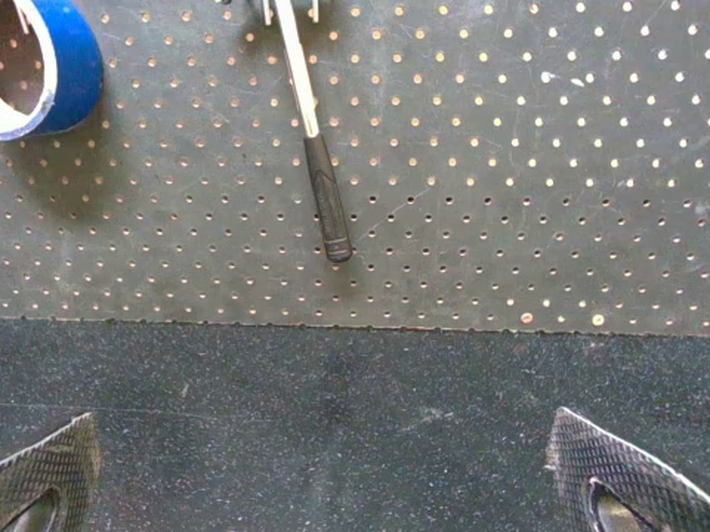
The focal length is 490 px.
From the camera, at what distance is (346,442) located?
282 millimetres

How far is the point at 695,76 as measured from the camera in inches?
11.82

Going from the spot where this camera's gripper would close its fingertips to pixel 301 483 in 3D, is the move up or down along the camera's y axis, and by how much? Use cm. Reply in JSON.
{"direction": "down", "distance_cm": 8.6}

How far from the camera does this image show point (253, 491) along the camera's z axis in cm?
25.2

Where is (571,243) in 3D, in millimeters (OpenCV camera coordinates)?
(149, -16, 343)

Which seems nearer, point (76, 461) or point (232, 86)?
point (76, 461)

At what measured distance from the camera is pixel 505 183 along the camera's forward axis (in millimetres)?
327

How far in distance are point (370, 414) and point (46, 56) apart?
0.28 m

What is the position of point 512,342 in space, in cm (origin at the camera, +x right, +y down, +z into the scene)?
(11.6, 5.6, 36.5)

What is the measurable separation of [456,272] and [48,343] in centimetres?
31.3

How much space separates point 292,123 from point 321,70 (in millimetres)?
38

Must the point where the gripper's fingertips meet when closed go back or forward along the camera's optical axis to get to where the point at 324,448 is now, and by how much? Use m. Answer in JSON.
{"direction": "forward", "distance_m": 0.178}

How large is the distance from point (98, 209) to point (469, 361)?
28.8 centimetres

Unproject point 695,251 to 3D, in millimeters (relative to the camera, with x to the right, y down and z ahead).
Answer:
(233, -9, 345)

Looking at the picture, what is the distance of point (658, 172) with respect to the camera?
0.32 meters

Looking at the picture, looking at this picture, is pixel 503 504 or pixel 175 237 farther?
pixel 175 237

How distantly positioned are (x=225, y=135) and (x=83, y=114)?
0.09 metres

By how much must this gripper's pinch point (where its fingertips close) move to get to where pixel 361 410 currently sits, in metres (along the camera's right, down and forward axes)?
(0.010, 0.059, 0.205)

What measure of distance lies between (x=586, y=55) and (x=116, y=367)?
0.37m

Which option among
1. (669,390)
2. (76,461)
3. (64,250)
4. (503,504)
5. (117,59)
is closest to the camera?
(76,461)

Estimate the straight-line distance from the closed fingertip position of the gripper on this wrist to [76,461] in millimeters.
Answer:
47

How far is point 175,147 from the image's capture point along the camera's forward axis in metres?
0.32

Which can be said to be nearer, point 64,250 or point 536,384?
point 536,384

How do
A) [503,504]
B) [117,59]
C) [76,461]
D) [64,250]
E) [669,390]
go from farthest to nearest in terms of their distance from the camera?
[64,250], [669,390], [117,59], [503,504], [76,461]

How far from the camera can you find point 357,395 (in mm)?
314

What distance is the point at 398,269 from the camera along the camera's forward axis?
35.5 centimetres

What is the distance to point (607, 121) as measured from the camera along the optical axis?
31.1 cm
